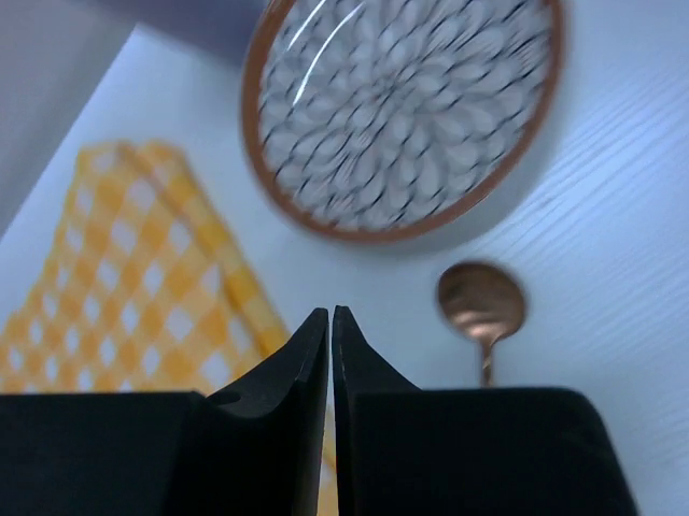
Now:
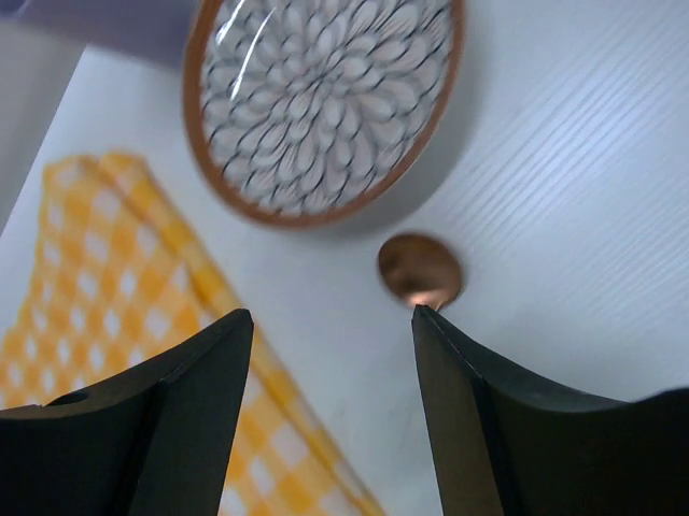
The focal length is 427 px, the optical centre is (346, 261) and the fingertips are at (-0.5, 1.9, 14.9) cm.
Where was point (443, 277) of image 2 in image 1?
[505, 310]
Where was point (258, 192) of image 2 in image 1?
[312, 201]
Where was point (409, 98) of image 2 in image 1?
[486, 123]
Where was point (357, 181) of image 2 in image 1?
[423, 201]
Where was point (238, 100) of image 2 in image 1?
[298, 104]
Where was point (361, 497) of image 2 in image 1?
out of view
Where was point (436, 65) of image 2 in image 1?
[523, 91]
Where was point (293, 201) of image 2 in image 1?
[350, 214]
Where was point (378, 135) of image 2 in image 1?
[449, 157]
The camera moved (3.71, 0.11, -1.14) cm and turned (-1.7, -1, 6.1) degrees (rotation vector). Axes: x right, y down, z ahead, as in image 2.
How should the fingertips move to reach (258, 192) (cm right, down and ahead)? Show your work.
Same point in image 1: (312, 201)
Lens distortion: small
Without the rotation = (312, 201) rotated by (1.7, 1, -6.1) degrees = (312, 192)
Shift in x = 312 − 258 = 54 px
Pixels from centre = 312 − 346 = -34 px
Depth = (focal length × move right − pixels from centre × move ahead) / shift = (427 × 3.71 − (-34) × (-1.14)) / 54 = (1584.17 − 38.76) / 54 = 1545.41 / 54 = 28.6 cm
Right of the camera = (x − centre x) × depth / focal length = (258 − 346) × 28.6 / 427 = -5.9 cm
Down from the camera = (y − centre y) × depth / focal length = (192 − 261) × 28.6 / 427 = -4.6 cm
From the fingertips = (right, down, depth) − fingertips = (-5.9, -4.6, 28.6) − (-0.5, 1.9, 14.9) = (-5.4, -6.5, 13.7) cm
Between the fingers? no
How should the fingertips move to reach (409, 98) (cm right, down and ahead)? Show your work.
Same point in image 1: (486, 123)
Lens distortion: small
Without the rotation = (486, 123) rotated by (1.7, 1, -6.1) degrees = (479, 93)
Shift in x = 479 − 409 = 70 px
Pixels from centre = 479 − 346 = 133 px
Depth = (focal length × move right − pixels from centre × move ahead) / shift = (427 × 3.71 − 133 × (-1.14)) / 70 = (1584.17 − (-151.62)) / 70 = 1735.79 / 70 = 24.8 cm
Right of the camera = (x − centre x) × depth / focal length = (409 − 346) × 24.8 / 427 = 3.7 cm
Down from the camera = (y − centre y) × depth / focal length = (98 − 261) × 24.8 / 427 = -9.5 cm
From the fingertips = (right, down, depth) − fingertips = (3.7, -9.5, 24.8) − (-0.5, 1.9, 14.9) = (4.2, -11.4, 9.9) cm
Between the fingers? no
